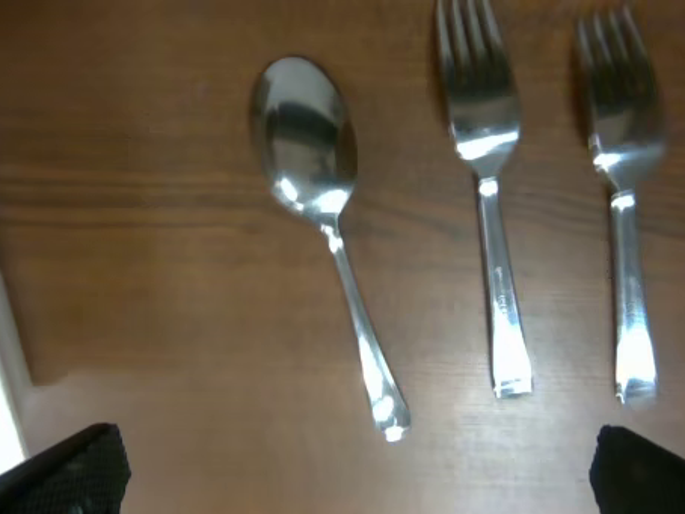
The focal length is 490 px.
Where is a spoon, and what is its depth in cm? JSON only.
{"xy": [299, 115], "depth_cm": 20.3}
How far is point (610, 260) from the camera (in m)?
0.224
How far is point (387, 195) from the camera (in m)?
0.216
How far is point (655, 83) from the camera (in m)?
0.195
